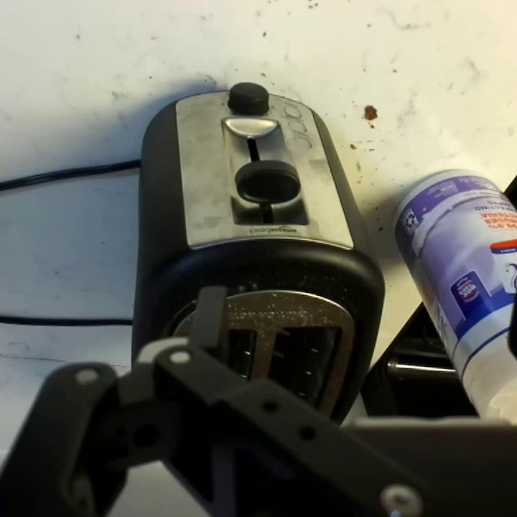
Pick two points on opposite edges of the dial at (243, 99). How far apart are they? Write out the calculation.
Physical size ≈ 2.7 cm
Opposite edges: (228, 99), (268, 99)
Size in pixels = 268 − 228 = 40 px
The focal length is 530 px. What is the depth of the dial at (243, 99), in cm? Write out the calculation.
Distance from the camera = focal length × physical size / size in pixels = 530 × 2.7 / 40 = 35.8 cm
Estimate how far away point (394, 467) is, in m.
0.075
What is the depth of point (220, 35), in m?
0.375
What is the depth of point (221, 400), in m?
0.093
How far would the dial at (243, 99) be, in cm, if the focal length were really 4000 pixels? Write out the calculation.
Distance from the camera = focal length × physical size / size in pixels = 4000 × 2.7 / 40 = 270.0 cm
